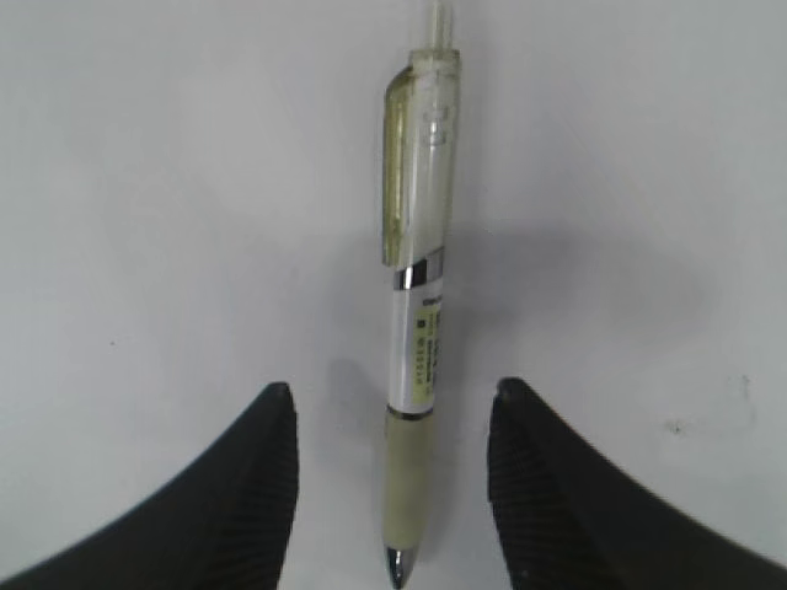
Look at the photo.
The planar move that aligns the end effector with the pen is 0.008 m right and 0.054 m up.
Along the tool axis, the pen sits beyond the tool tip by 0.033 m.
